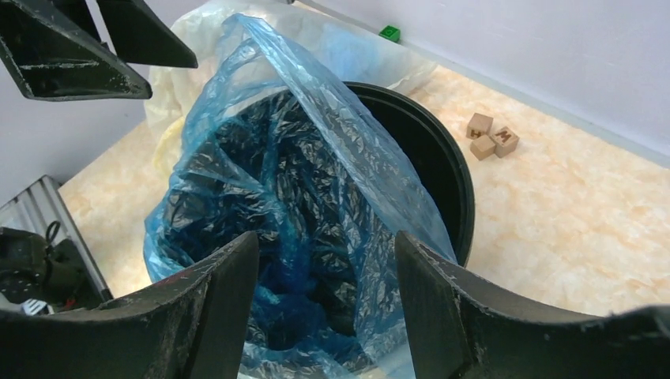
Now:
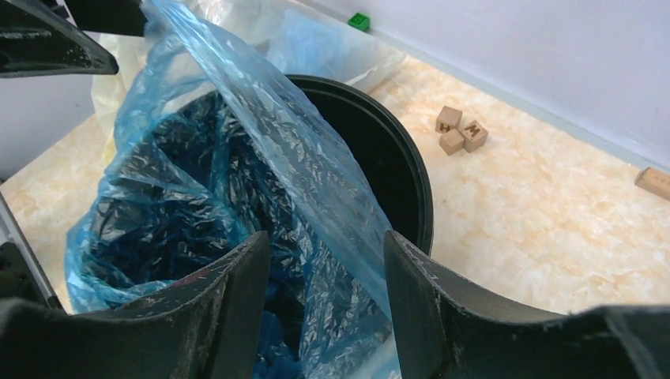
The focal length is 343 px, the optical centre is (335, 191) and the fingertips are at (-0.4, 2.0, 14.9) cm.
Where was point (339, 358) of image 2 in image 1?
[392, 329]
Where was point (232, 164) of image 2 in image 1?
[280, 164]
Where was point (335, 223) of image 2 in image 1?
[391, 205]
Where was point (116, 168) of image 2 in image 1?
[185, 164]
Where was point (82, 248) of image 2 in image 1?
[158, 233]
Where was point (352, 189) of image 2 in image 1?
[405, 178]
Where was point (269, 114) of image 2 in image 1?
[334, 112]
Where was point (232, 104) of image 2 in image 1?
[303, 103]
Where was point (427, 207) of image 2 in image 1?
[469, 199]
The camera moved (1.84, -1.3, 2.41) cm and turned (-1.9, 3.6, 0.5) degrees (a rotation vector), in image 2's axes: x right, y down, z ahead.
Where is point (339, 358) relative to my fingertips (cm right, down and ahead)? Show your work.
Match in image 1: (392, 329)
Lens distortion: small
Without the rotation = (392, 329) rotated by (1.9, -3.6, -0.5) degrees = (371, 314)
Parallax in y = 314 − 358 = -44 px
Pixels from centre = 314 − 191 = 123 px
Depth = (focal length × move down − pixels from centre × move ahead) / parallax = (343 × (-1.3) − 123 × 2.41) / (-44) = (-445.9 − 296.43) / (-44) = -742.33 / (-44) = 16.9 cm
Right of the camera = (x − centre x) × depth / focal length = (339 − 335) × 16.9 / 343 = 0.2 cm
Down from the camera = (y − centre y) × depth / focal length = (358 − 191) × 16.9 / 343 = 8.2 cm
From the fingertips = (right, down, depth) − fingertips = (0.2, 8.2, 16.9) − (-0.4, 2.0, 14.9) = (0.6, 6.2, 2.0) cm
Would the fingertips close on that exact spot? no
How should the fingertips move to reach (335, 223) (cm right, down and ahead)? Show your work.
Match in image 1: (391, 205)
Lens distortion: small
Without the rotation = (391, 205) rotated by (1.9, -3.6, -0.5) degrees = (369, 193)
Parallax in x = 369 − 335 = 34 px
Pixels from centre = 369 − 335 = 34 px
Depth = (focal length × move right − pixels from centre × move ahead) / parallax = (343 × 1.84 − 34 × 2.41) / 34 = (631.12 − 81.94) / 34 = 549.18 / 34 = 16.2 cm
Right of the camera = (x − centre x) × depth / focal length = (335 − 335) × 16.2 / 343 = 0.0 cm
Down from the camera = (y − centre y) × depth / focal length = (223 − 191) × 16.2 / 343 = 1.5 cm
From the fingertips = (right, down, depth) − fingertips = (0.0, 1.5, 16.2) − (-0.4, 2.0, 14.9) = (0.4, -0.5, 1.3) cm
Would the fingertips close on that exact spot? maybe
